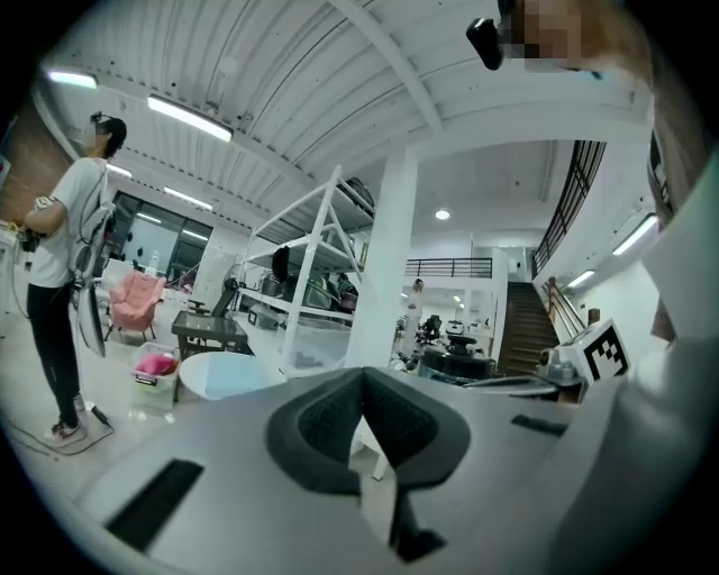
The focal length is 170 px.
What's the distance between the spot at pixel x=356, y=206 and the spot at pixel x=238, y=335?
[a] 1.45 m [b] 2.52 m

a

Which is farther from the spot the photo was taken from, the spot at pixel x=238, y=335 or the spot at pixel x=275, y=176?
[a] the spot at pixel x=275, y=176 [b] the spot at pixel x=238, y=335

a

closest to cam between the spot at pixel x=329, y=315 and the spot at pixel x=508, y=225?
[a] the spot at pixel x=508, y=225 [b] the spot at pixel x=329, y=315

b

